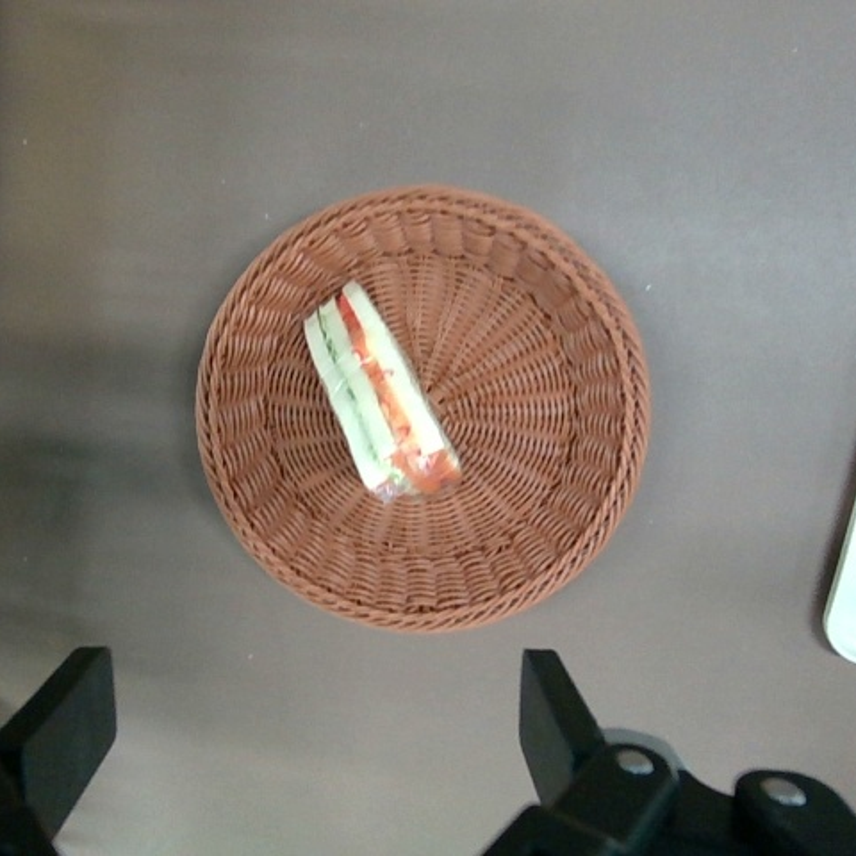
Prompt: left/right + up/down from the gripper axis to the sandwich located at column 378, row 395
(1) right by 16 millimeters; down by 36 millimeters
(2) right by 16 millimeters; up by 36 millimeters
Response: 2

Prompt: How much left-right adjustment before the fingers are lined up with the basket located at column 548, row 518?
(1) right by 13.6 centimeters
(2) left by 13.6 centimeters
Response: 1

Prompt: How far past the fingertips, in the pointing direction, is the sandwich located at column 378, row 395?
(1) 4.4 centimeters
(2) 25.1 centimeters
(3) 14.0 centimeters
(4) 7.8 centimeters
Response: 2

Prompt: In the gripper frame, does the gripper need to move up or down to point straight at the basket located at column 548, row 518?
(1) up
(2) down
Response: 2

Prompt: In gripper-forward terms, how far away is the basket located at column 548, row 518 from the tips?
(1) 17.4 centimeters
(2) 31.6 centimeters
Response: 2

